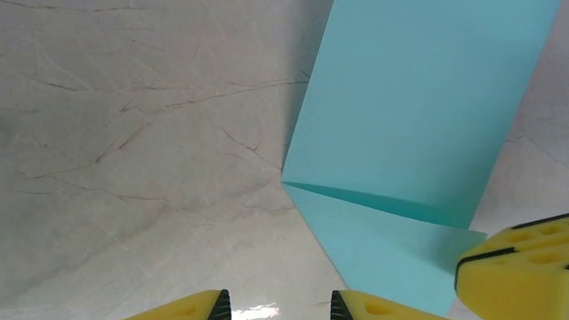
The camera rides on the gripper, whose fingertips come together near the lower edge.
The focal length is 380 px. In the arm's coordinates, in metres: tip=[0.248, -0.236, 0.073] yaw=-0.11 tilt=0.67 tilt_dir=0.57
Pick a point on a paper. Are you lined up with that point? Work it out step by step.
Paper: at (435, 35)
Where the gripper would land if lowered straight down: (199, 253)
Gap right in the picture ≈ 0.092 m
Gap up in the picture ≈ 0.086 m
Picture right, in the arm's axes = (cos(yaw), sin(yaw)) = (cos(-0.11), sin(-0.11)) = (0.994, -0.110)
Picture up, in the arm's axes = (-sin(yaw), cos(yaw)) = (0.110, 0.994)
Move = gap right · picture right + gap up · picture up = 0.092 · (0.994, -0.110) + 0.086 · (0.110, 0.994) = (0.101, 0.075) m
New position = tip + move = (0.248, -0.236) + (0.101, 0.075) = (0.349, -0.161) m
Distance to move = √(0.101² + 0.075²) = 0.126 m
Lined up (within 0.02 m)? 0.126 ≥ 0.02, so no
